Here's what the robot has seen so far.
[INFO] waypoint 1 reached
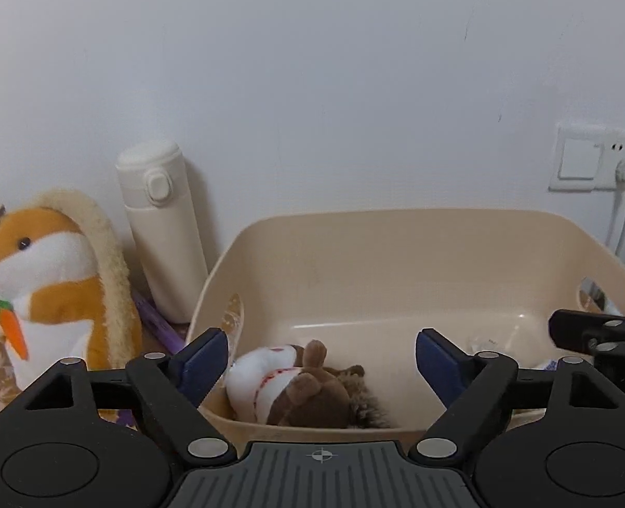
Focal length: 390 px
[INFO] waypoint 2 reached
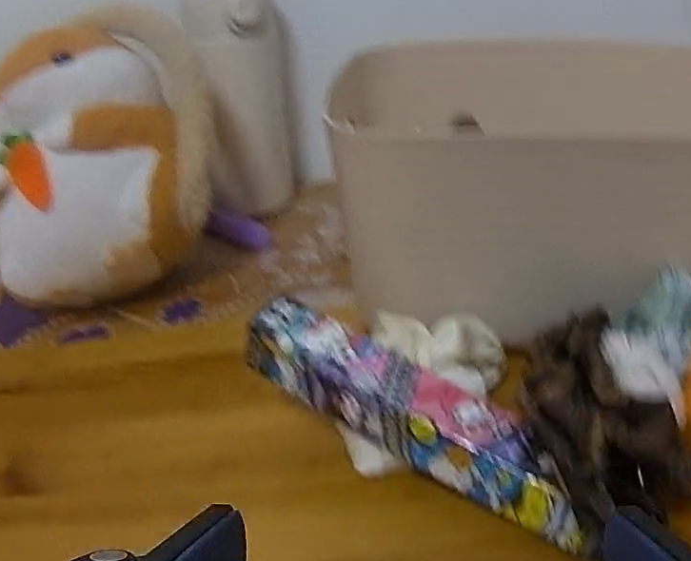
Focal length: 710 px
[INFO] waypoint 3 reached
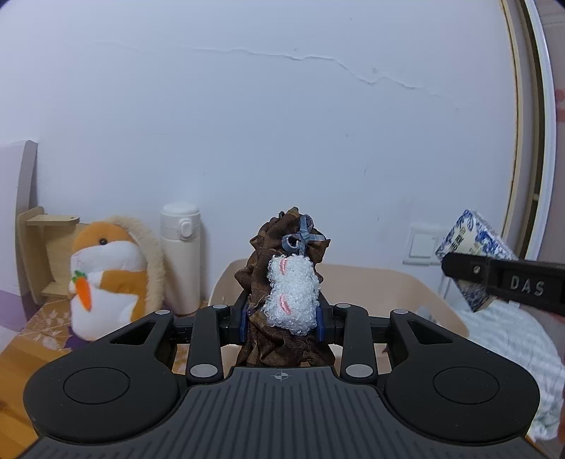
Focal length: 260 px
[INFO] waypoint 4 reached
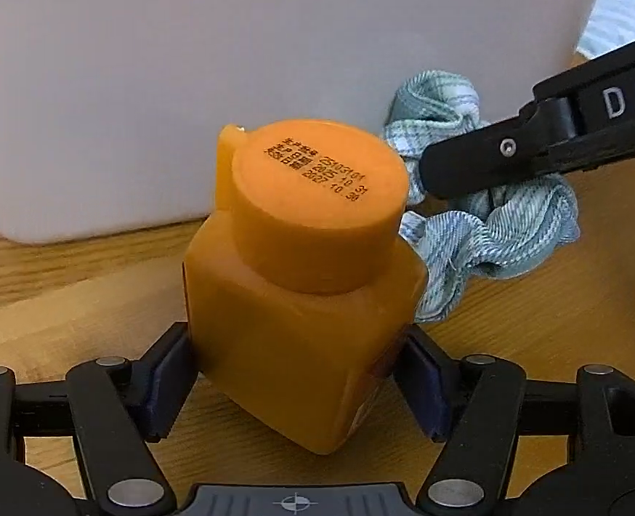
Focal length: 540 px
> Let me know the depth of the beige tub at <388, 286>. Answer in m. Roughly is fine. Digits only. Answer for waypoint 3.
0.40
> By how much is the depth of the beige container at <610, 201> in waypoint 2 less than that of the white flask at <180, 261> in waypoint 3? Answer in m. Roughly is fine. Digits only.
0.10
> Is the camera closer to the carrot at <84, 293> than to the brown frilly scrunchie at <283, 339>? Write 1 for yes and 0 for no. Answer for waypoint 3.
0
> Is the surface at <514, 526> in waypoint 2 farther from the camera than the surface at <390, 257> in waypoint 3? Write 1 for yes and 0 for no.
0
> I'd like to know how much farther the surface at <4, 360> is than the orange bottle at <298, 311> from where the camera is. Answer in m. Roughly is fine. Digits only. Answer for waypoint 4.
0.07
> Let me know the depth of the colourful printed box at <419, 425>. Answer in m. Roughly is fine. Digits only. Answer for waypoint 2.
0.25
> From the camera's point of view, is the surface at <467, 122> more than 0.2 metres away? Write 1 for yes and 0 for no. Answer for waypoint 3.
1
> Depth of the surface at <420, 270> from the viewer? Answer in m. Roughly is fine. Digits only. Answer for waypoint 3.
0.55
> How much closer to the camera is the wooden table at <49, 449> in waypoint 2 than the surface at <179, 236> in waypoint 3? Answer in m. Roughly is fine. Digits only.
0.05
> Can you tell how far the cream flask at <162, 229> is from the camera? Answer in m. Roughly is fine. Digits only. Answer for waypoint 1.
0.33
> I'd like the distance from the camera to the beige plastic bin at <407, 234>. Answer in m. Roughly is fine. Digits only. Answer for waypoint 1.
0.33
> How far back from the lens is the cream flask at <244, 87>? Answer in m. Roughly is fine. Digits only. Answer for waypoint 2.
0.47
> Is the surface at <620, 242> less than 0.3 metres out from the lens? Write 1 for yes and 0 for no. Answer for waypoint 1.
0
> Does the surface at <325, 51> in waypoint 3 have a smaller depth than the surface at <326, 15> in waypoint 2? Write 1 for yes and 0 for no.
1
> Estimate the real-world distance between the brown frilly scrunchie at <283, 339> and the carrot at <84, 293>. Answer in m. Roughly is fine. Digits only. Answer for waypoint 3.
0.28
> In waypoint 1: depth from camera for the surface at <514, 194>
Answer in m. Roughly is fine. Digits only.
0.42
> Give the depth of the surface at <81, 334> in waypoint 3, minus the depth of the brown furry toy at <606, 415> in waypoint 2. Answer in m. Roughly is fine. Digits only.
0.06
